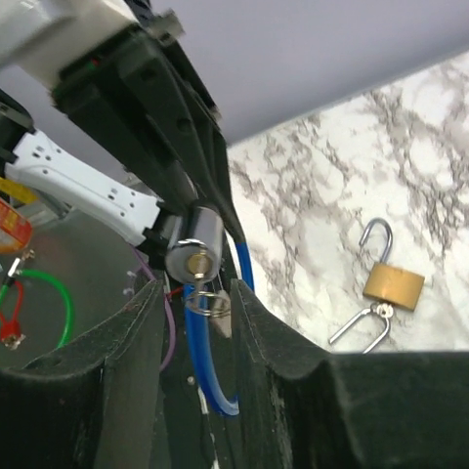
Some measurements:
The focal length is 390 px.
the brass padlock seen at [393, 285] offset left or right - 24.8 centimeters to the right
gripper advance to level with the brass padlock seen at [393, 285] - 19.5 centimeters
